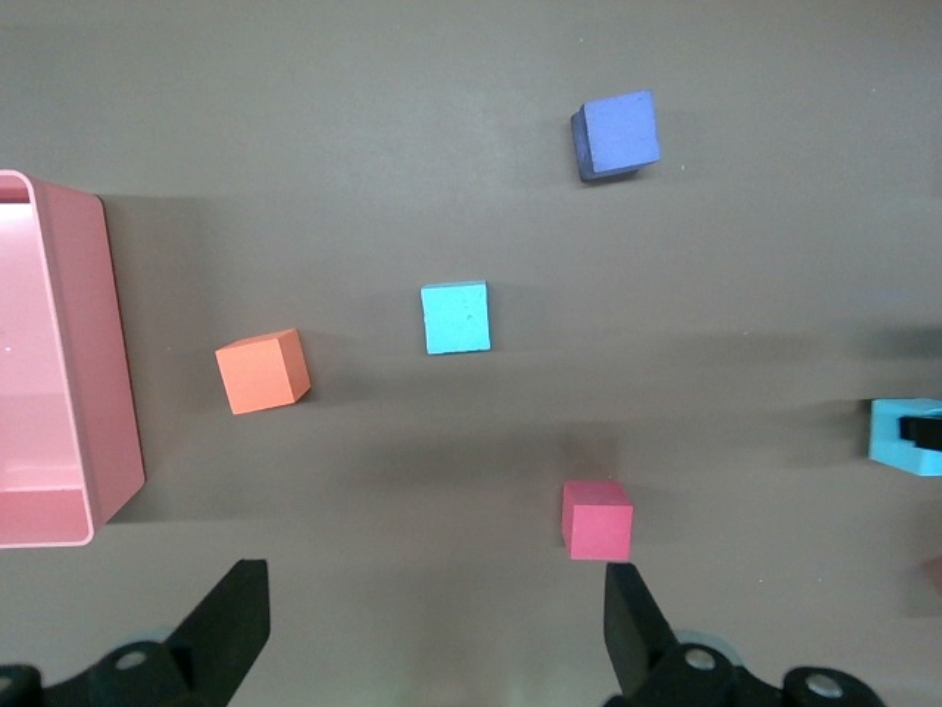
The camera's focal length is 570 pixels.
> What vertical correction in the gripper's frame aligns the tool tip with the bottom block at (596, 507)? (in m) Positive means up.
-0.115
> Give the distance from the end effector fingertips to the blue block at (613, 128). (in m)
0.428
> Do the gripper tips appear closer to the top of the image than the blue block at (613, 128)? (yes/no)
no
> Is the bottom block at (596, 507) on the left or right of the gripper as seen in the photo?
right
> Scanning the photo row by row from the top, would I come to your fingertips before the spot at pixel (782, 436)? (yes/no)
no
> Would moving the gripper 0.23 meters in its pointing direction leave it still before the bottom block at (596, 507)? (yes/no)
yes
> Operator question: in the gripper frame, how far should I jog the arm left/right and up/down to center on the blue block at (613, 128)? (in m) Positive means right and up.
0.126, 0.229
